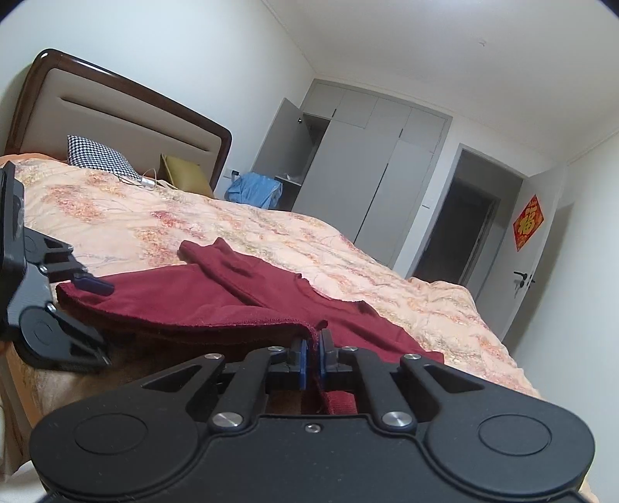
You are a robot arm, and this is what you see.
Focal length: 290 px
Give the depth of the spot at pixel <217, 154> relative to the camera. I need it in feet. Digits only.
7.1
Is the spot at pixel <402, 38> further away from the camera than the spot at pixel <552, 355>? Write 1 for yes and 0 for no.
1
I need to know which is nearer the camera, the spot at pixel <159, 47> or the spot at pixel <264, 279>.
spot at pixel <264, 279>
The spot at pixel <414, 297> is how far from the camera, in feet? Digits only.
3.6
